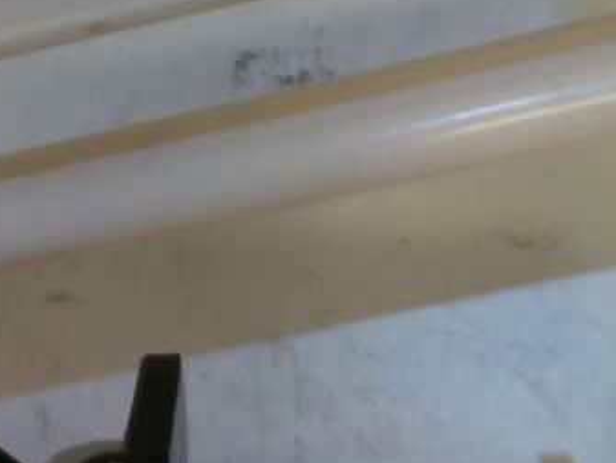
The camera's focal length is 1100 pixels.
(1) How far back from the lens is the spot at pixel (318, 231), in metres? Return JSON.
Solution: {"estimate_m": 0.281}
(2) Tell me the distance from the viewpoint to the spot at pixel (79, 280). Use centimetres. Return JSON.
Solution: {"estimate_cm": 28.0}
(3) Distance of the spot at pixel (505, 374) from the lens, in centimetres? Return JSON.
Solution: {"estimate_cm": 27.1}
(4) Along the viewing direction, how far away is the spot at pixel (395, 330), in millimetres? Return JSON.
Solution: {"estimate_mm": 275}
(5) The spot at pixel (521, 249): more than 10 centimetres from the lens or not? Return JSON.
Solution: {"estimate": true}
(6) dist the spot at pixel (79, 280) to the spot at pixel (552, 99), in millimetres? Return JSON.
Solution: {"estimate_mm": 129}
